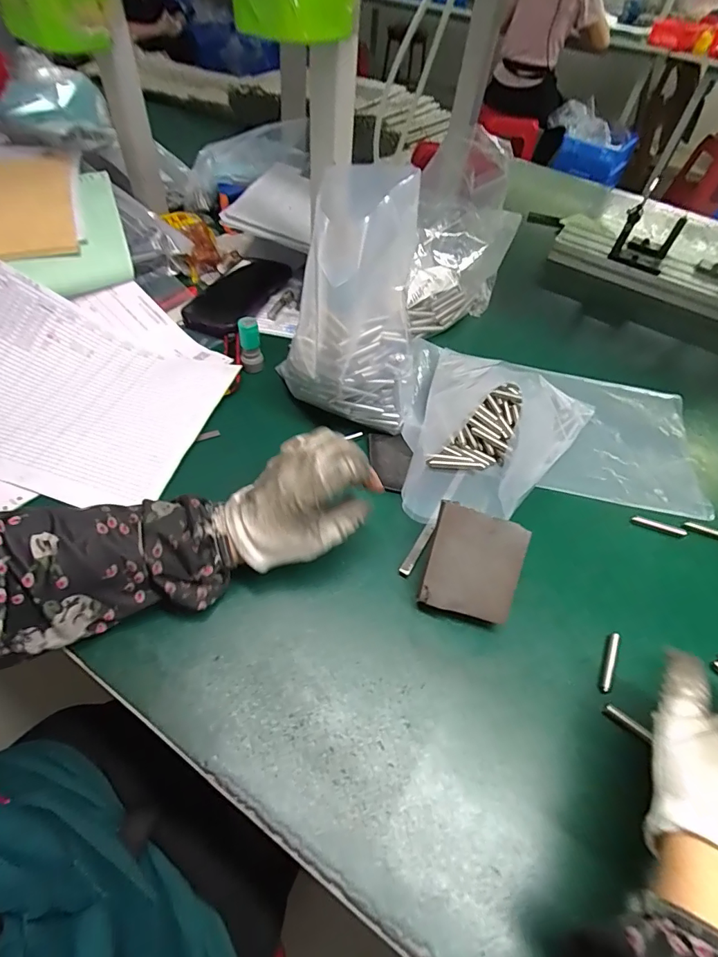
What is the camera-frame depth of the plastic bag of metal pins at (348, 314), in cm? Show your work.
Edge pixels: (379, 161), (354, 422)
Real size across the line of sight ≈ 24.6 cm
Size in the image = √((379 - 354)² + (422 - 161)²) = 262 px
Focal length ≈ 450 px
Distance from the camera = focal length × real size / size in the image = 450 × 24.6 / 262 = 42.3 cm
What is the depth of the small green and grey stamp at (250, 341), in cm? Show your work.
Edge pixels: (245, 317), (254, 373)
Real size across the line of sight ≈ 6.3 cm
Size in the image = √((254 - 245)² + (373 - 317)²) = 57 px
Distance from the camera = focal length × real size / size in the image = 450 × 6.3 / 57 = 49.7 cm
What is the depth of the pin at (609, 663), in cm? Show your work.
Edge pixels: (614, 632), (604, 694)
Real size across the line of sight ≈ 4.8 cm
Size in the image = √((614 - 604)² + (694 - 632)²) = 63 px
Distance from the camera = focal length × real size / size in the image = 450 × 4.8 / 63 = 34.3 cm
